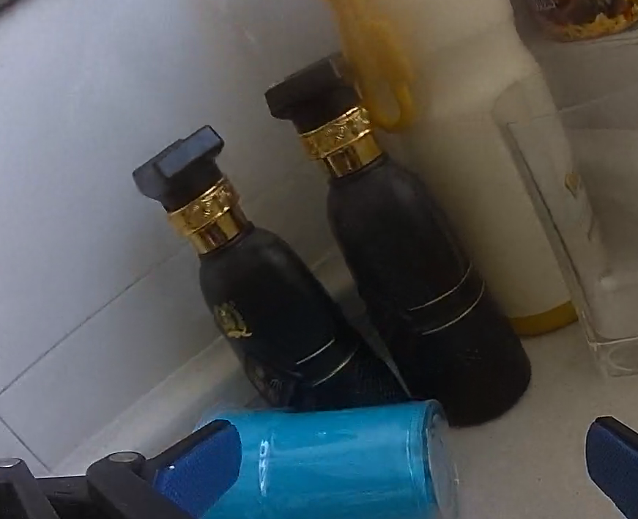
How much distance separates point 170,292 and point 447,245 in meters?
0.13

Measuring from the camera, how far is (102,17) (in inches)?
8.29

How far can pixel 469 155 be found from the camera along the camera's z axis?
0.599 ft

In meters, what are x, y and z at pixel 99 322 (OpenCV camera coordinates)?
(-0.101, 0.027, 0.235)

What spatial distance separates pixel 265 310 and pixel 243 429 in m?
0.04

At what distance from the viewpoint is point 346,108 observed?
178mm

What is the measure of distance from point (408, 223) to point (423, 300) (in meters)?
0.03

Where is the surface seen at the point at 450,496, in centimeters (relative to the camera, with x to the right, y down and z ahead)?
(4.2, 8.0, 16.8)

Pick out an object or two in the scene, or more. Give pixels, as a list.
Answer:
- clear glass (619, 226)

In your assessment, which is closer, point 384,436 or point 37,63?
point 384,436

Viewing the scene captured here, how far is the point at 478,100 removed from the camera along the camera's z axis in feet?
0.59

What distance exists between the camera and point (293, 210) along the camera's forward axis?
254 mm

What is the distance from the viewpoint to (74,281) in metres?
0.23

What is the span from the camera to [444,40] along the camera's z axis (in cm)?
17.4

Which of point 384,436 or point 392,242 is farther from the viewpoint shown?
point 392,242

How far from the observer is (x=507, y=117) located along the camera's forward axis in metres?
0.18

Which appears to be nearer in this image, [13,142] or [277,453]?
[277,453]

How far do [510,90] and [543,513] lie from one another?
0.481 ft
